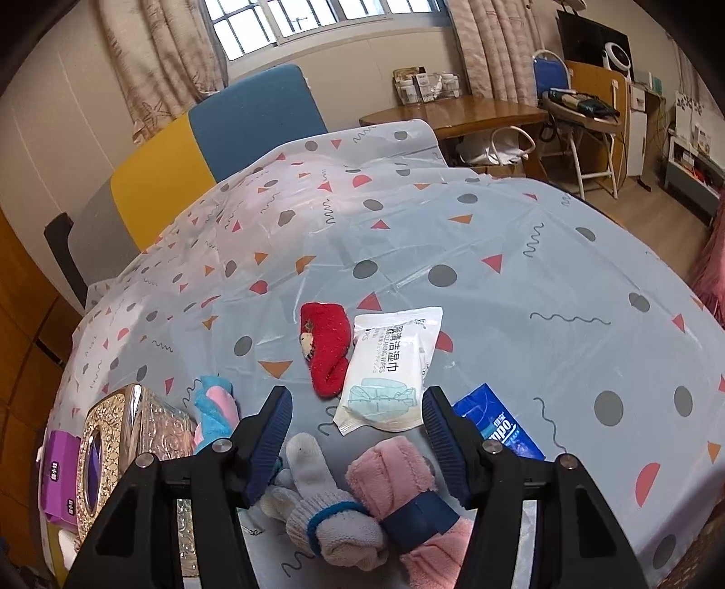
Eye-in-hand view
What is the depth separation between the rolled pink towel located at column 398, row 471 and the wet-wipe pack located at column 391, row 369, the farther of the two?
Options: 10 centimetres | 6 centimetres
6 centimetres
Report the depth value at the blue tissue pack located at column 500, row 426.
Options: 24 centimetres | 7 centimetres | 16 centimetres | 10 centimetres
16 centimetres
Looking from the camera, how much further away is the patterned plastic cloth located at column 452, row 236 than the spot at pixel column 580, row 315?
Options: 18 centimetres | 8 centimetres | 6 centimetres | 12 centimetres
12 centimetres
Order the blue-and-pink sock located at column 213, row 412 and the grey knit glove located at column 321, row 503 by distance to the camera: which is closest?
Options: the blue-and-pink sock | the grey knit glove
the grey knit glove
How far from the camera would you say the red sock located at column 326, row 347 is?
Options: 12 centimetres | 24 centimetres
24 centimetres
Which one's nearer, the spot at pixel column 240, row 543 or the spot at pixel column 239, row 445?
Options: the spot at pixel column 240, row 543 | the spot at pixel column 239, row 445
the spot at pixel column 240, row 543
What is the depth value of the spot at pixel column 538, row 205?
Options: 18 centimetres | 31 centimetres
31 centimetres
